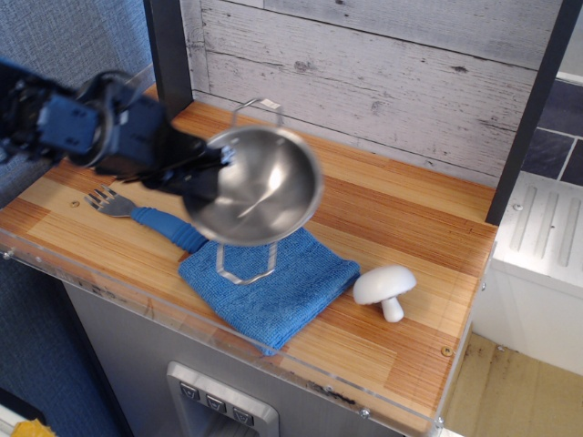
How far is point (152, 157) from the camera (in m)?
0.346
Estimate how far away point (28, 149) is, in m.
0.305
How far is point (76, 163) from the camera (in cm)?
32.2
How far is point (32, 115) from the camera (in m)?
0.294
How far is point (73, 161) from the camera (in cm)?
32.4
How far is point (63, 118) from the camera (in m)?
0.300
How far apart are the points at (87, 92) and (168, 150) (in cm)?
5.8
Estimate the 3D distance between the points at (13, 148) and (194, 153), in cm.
9.8
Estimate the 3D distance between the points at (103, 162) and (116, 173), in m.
0.037
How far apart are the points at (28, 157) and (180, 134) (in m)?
0.089
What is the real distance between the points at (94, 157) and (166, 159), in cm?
4.7
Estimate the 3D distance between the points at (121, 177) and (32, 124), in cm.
10.9
